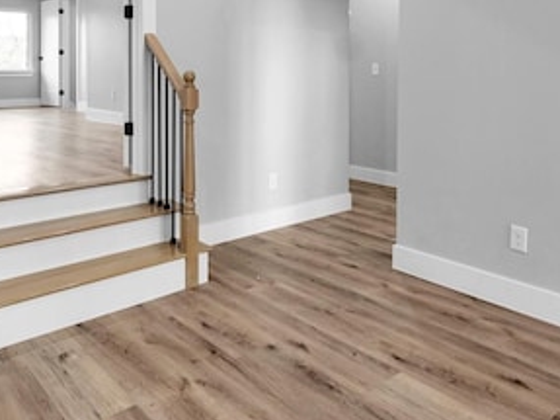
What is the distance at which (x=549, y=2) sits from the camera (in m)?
2.58

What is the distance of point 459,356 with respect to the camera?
250 cm

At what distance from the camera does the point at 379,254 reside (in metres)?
3.77

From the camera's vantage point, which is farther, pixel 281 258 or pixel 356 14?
pixel 356 14

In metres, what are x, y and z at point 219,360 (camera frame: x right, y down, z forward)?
(-0.25, 0.61, 2.45)

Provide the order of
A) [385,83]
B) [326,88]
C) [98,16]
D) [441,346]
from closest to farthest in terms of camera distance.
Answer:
1. [441,346]
2. [326,88]
3. [385,83]
4. [98,16]

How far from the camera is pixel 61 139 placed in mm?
5884

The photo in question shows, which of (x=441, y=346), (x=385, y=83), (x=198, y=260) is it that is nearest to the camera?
(x=441, y=346)

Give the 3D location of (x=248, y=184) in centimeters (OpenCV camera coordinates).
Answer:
(-23, -20, 414)

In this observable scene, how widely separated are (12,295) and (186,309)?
81 centimetres

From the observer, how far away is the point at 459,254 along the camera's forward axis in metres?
3.19

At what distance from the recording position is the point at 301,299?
3069 mm

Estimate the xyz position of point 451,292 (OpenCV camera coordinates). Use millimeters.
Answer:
(929, 426, 3191)

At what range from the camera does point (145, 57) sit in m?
3.41

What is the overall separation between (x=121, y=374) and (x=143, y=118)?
1.71 meters

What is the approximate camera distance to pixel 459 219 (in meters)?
3.15

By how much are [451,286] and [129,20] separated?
2491mm

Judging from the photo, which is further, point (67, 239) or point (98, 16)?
point (98, 16)

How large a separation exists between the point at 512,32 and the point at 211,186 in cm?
212

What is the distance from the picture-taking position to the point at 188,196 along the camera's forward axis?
3.21 meters

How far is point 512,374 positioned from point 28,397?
1.85 metres

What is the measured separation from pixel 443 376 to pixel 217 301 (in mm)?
1201

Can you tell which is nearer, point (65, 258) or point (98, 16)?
point (65, 258)
